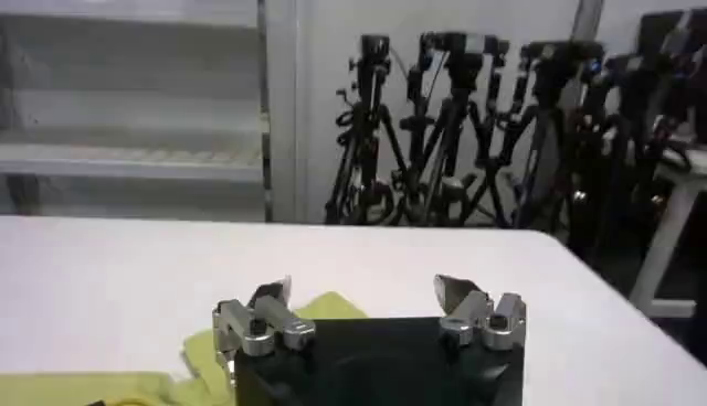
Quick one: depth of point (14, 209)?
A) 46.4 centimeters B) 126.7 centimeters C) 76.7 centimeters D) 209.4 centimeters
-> B)
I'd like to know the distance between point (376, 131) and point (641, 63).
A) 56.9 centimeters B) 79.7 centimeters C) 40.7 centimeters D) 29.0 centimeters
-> B)
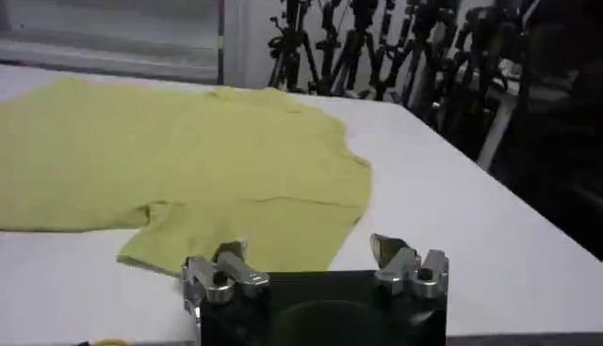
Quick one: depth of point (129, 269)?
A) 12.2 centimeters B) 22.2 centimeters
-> B)
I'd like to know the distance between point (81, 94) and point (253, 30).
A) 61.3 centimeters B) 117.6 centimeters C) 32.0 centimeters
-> B)
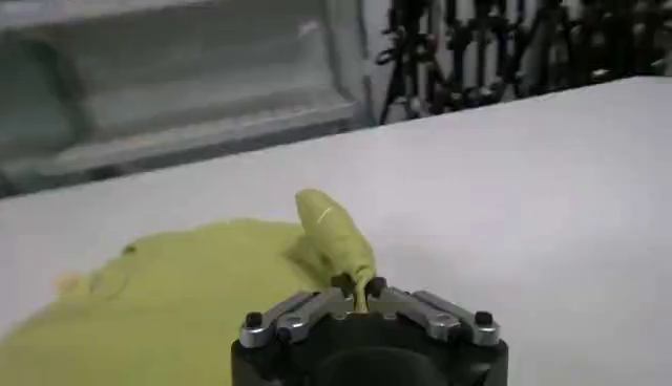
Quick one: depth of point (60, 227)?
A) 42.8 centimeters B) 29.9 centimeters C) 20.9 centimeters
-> A)
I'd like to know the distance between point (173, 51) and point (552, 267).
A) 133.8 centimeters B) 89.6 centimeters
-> A)
